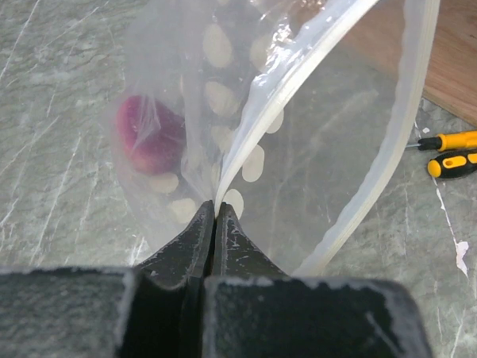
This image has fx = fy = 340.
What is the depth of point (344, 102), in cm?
38.5
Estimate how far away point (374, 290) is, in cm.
3.3
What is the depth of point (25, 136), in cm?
39.2
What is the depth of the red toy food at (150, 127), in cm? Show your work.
True size ≈ 8.8 cm
Opposite edges: (150, 98), (150, 174)
Size in the image = 174 - 98 = 76 px
Depth = focal length · true size / size in the image = 340 · 8.8 / 76 = 39.4 cm
